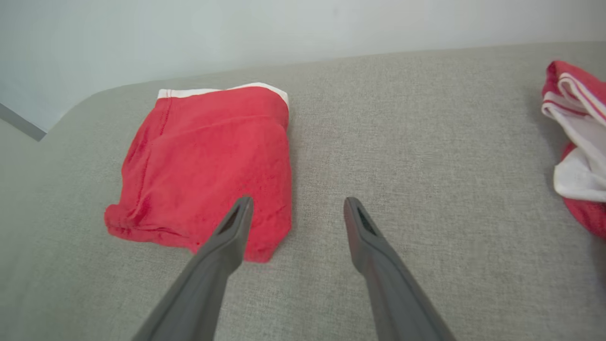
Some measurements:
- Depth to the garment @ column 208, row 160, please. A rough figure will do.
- about 0.18 metres
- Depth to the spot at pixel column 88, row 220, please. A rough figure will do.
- about 0.26 metres
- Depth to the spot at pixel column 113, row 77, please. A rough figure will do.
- about 0.71 metres
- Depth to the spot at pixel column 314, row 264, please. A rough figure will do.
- about 0.17 metres
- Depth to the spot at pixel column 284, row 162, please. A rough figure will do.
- about 0.19 metres
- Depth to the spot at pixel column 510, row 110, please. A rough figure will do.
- about 0.20 metres
